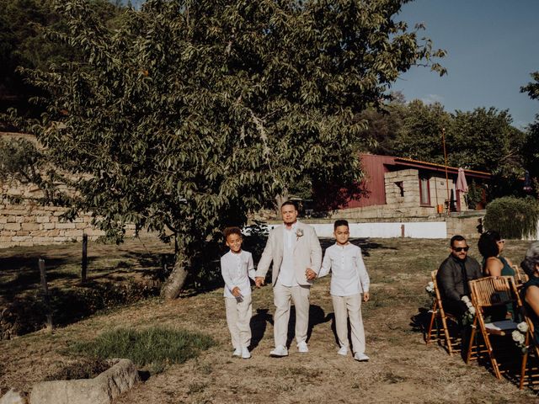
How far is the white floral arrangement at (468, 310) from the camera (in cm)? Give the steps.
Endpoints: (467, 295), (469, 324)
Physical size: about 35.6 cm
Size in the image = sqrt((469 - 467)^2 + (324 - 295)^2) = 29 px
Focal length: about 430 px
Distance = focal length * physical size / size in the image = 430 * 35.6 / 29 = 527.9 cm
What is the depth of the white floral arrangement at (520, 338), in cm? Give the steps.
Endpoints: (524, 321), (523, 351)
Physical size: about 31.2 cm
Size in the image = sqrt((524 - 523)^2 + (351 - 321)^2) = 30 px
Distance = focal length * physical size / size in the image = 430 * 31.2 / 30 = 447.2 cm
